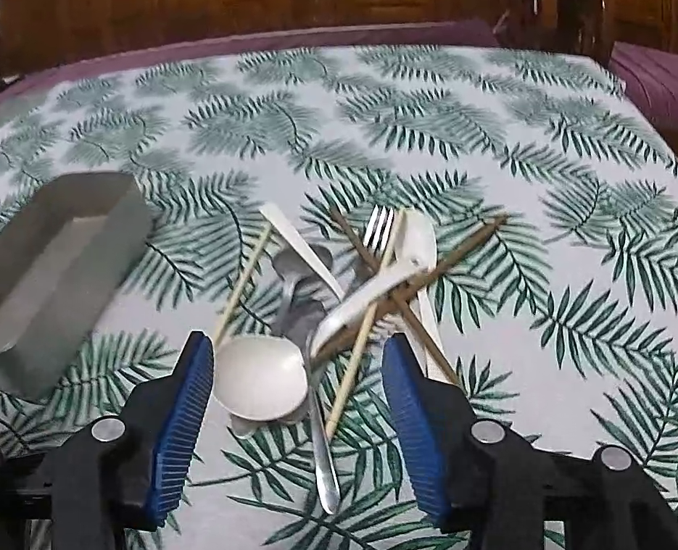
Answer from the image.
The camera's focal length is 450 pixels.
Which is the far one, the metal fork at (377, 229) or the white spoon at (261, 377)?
I think the metal fork.
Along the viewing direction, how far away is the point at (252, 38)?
I'd estimate 122.4 centimetres.
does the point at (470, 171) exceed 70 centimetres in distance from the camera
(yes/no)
no
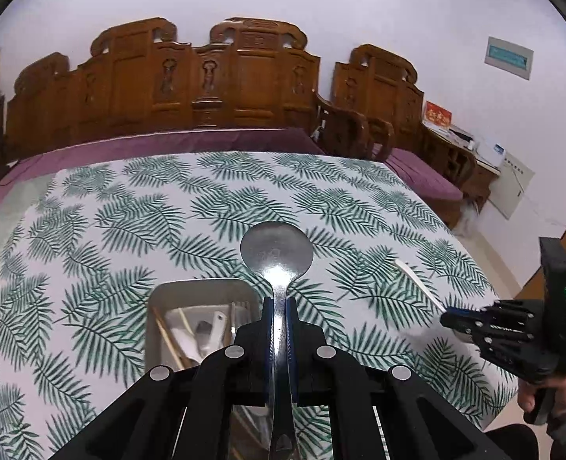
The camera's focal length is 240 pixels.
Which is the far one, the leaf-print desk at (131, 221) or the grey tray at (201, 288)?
I think the leaf-print desk.
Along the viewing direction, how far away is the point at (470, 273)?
I'd estimate 42.7 centimetres.
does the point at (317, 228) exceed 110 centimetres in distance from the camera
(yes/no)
no
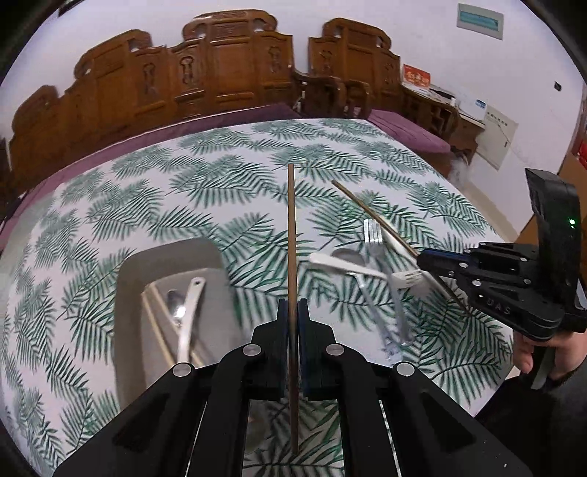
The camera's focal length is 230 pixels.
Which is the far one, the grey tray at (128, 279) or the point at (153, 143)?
I think the point at (153, 143).
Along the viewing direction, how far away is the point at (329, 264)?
I'd estimate 24.8 centimetres.
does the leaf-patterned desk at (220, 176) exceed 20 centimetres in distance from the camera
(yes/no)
yes
